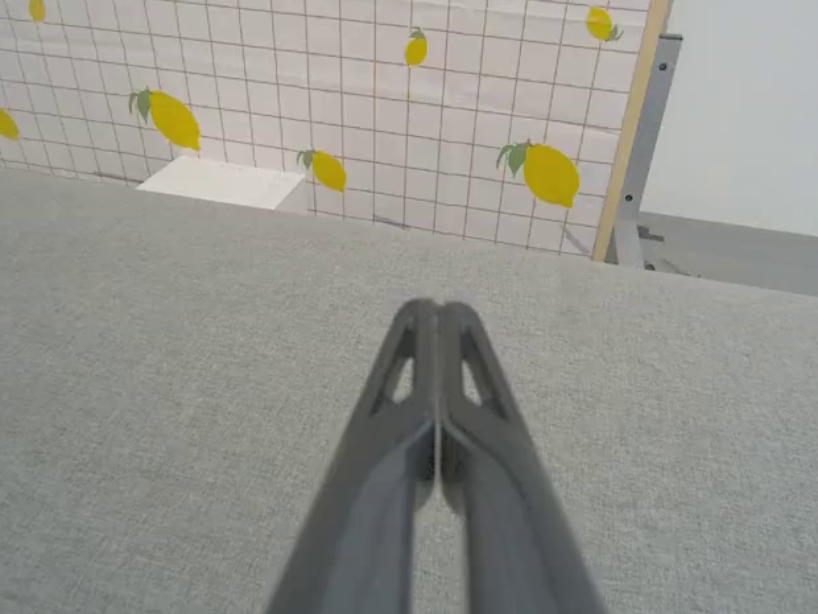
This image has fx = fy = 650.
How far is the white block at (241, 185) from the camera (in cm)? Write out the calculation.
True size ≈ 24.3 cm
Edges: (155, 172), (307, 195)
Size in pixels = sqrt((307 - 155)^2 + (195 - 172)^2) = 154 px
Distance = focal length * true size / size in pixels = 650 * 24.3 / 154 = 102.6 cm
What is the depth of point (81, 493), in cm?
25.6
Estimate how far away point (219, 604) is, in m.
0.223
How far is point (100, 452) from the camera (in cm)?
27.2
